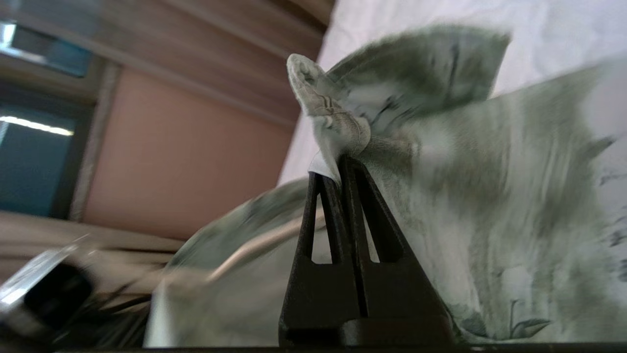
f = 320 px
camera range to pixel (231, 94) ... 141 cm
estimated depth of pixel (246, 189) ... 155 cm
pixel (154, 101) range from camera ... 130 cm
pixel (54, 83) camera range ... 116 cm
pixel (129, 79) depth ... 124 cm
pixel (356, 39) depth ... 78 cm
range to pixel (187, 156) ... 140 cm
